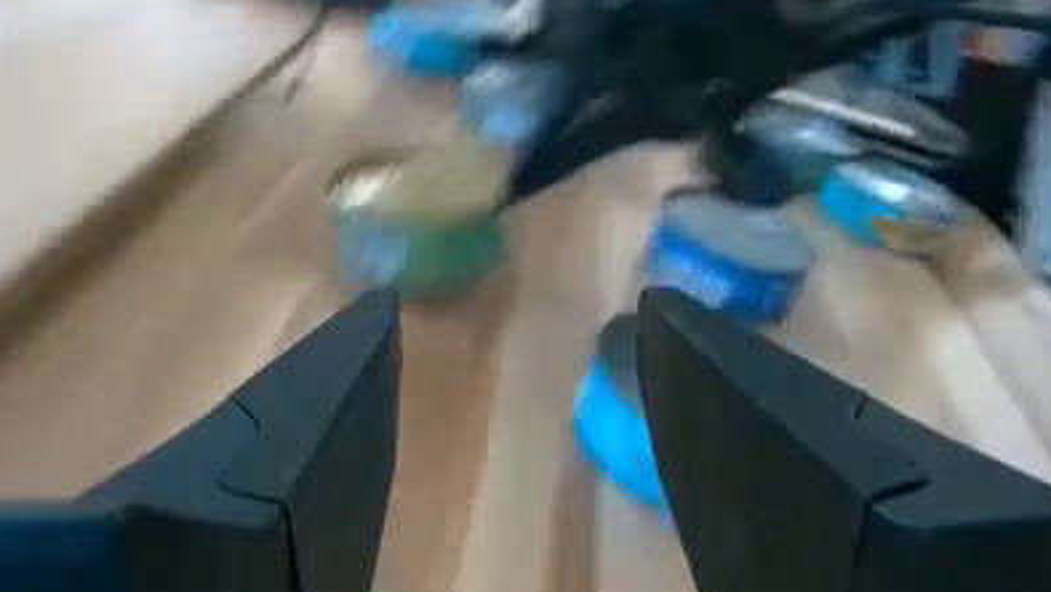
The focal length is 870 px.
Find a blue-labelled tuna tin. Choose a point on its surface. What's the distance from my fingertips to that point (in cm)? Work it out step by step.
Where the fingertips would meet: at (530, 332), depth ≈ 11.0 cm
Blue-labelled tuna tin: at (726, 252), depth ≈ 43.8 cm
Forward = object depth - fingertip depth = 43.8 - 11.0 = 32.8 cm
Right of the fingertips ≈ 13.0 cm
Down from the fingertips ≈ 1.7 cm
Distance = sqrt(forward^2 + right^2 + down^2) = sqrt(32.8^2 + 13.0^2 + 1.7^2) = 35.3 cm
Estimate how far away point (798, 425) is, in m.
0.070
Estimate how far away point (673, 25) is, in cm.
35.1
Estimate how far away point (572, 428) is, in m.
0.335
